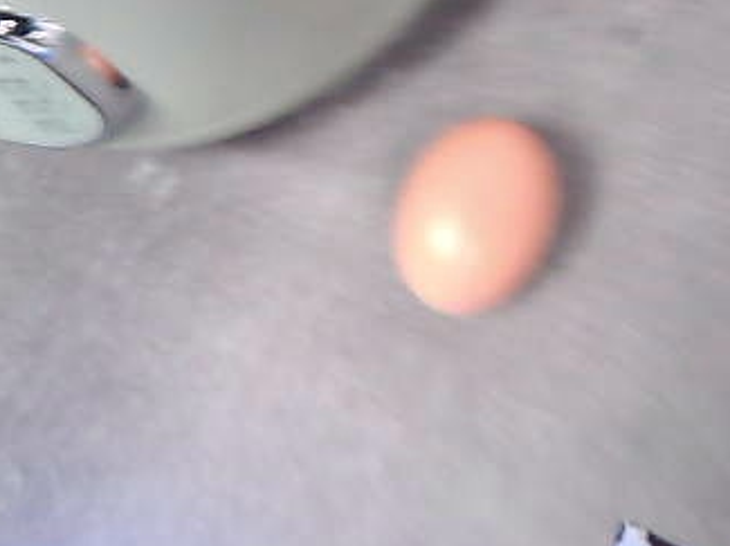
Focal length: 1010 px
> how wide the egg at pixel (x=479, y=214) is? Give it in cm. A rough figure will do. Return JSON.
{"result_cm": 5}
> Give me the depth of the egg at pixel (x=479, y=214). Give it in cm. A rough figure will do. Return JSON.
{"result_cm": 29}
